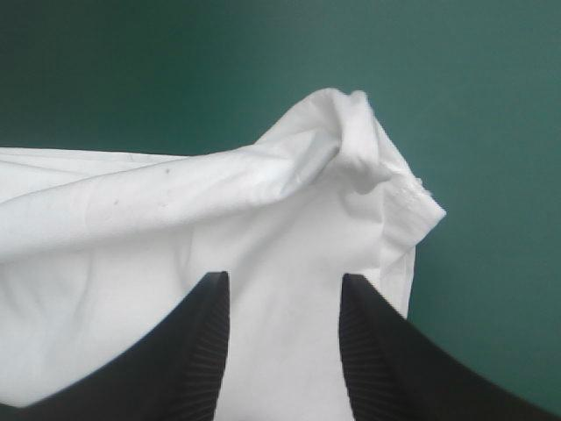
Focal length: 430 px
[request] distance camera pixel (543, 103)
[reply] approx. 213mm
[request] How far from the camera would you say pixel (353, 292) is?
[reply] approx. 105mm
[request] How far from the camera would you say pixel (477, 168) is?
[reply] approx. 217mm
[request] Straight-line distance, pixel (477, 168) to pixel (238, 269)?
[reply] approx. 131mm
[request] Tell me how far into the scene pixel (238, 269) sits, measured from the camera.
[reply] approx. 227mm
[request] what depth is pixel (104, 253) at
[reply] approx. 245mm
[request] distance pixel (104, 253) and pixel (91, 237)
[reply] approx. 15mm
